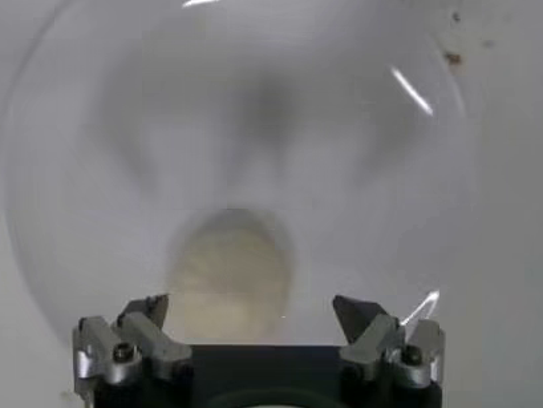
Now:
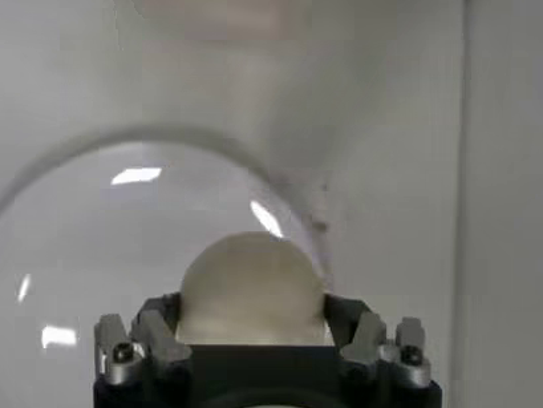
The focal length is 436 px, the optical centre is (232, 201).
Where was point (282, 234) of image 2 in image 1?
[397, 75]
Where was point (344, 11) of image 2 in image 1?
out of view
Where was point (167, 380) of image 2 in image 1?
on the gripper
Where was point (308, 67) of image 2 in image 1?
out of view
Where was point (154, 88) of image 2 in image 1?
out of view
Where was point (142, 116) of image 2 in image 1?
out of view
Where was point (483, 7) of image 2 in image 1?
out of view
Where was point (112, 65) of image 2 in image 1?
out of view
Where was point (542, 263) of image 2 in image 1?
out of view
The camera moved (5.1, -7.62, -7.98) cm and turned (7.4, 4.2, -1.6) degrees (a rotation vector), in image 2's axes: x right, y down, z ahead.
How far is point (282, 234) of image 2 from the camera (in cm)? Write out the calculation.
In image 1: (397, 75)
Lens distortion: small
With the camera's turn undone = (397, 75) rotated by (-7.4, -4.2, 1.6) degrees = (360, 140)
Parallax in y = 140 - 234 = -94 px
Pixels from centre = 140 - 201 = -61 px
Depth = (focal length * move down - pixels from centre * move ahead) / parallax = (436 * (-7.62) - (-61) * (-7.98)) / (-94) = (-3322.32 - 486.78) / (-94) = -3809.1 / (-94) = 40.5 cm
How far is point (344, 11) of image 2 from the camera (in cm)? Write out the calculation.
In image 1: out of view, so can't triangulate
Depth ~ 45.7 cm
